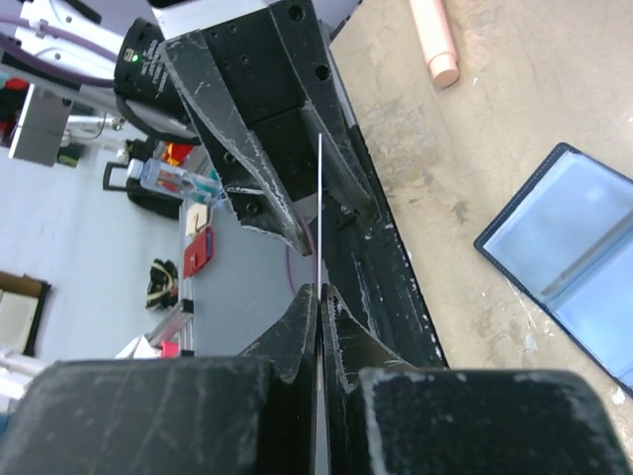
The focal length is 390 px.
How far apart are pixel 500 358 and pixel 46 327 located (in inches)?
97.13

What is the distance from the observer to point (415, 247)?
39.4 centimetres

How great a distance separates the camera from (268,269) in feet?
1.958

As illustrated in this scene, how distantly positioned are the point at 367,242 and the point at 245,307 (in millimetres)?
269

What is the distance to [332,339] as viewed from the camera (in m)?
0.088

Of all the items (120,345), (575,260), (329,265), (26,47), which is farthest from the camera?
(120,345)

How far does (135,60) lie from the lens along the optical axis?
0.249 metres

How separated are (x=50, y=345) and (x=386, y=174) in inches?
91.48

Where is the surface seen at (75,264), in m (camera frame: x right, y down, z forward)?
(-1.517, 0.129, 2.350)

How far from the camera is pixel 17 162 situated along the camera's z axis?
2.415 m

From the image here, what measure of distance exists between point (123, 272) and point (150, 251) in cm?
25.0

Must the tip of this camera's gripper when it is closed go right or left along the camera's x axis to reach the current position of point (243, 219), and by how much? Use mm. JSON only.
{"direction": "left", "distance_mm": 43}

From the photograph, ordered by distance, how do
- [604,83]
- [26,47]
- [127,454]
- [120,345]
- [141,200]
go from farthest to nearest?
[141,200], [120,345], [26,47], [604,83], [127,454]

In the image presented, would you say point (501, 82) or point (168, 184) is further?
point (168, 184)

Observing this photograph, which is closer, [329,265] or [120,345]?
[329,265]

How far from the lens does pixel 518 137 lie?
333mm

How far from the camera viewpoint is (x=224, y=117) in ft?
0.581

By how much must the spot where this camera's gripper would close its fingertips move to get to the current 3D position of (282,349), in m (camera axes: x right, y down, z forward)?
(-0.007, 0.005, -0.067)

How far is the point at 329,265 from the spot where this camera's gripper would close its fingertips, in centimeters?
33.4

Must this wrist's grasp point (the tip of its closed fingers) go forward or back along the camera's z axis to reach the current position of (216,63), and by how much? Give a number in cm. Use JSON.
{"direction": "forward", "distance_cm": 4.2}

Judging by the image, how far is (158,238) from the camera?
9.158 ft

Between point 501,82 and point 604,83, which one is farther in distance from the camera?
point 501,82

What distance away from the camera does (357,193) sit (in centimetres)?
16.5

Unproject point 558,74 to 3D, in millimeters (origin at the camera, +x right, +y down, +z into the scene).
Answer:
(193, -139, 317)

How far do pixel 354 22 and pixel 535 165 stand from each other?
396mm

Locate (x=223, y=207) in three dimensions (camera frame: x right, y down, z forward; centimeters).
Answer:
(-20.5, -7.3, 78.7)

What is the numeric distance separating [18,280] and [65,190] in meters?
0.710
